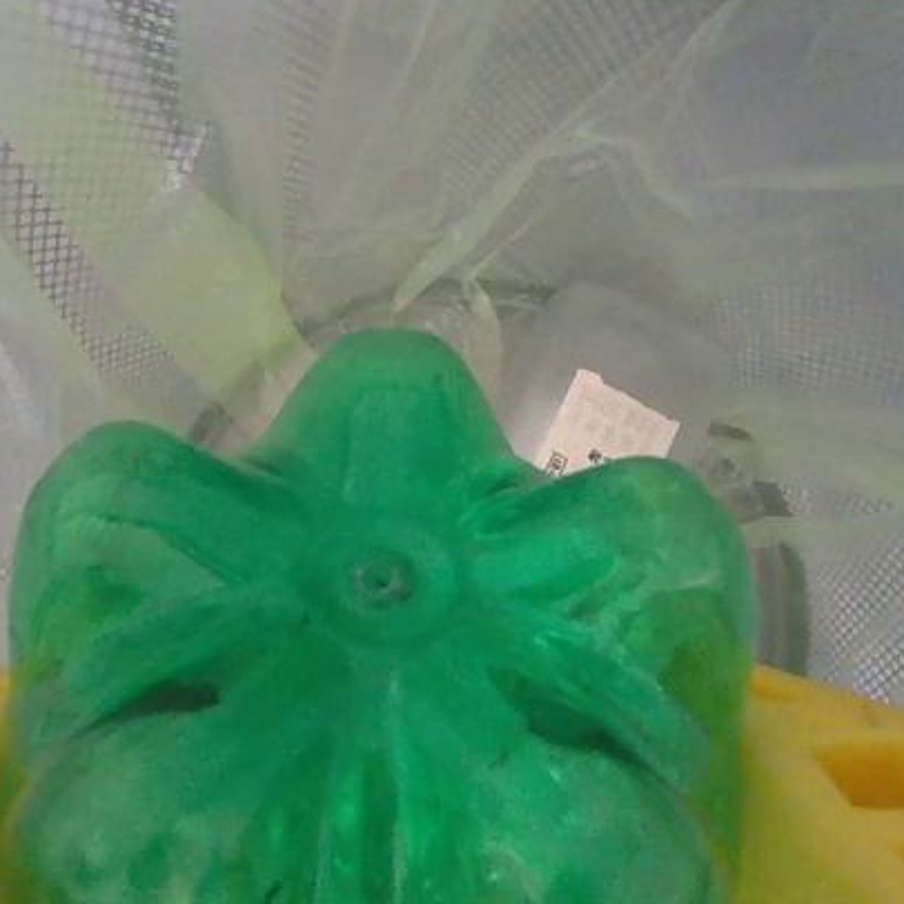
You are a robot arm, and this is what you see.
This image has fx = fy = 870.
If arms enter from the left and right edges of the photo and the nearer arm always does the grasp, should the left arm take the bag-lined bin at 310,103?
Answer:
yes
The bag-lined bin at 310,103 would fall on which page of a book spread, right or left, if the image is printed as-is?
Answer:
left
